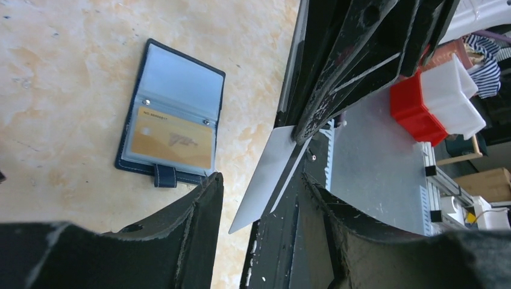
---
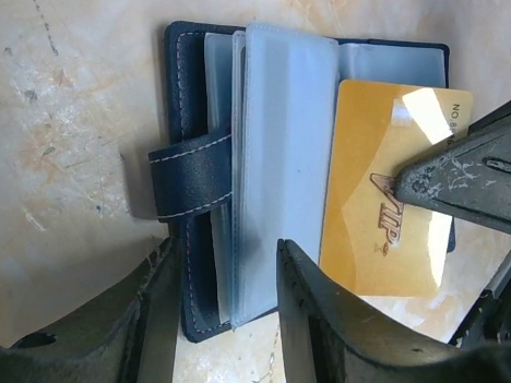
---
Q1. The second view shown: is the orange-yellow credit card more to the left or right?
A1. right

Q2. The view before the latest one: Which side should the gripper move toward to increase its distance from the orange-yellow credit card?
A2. right

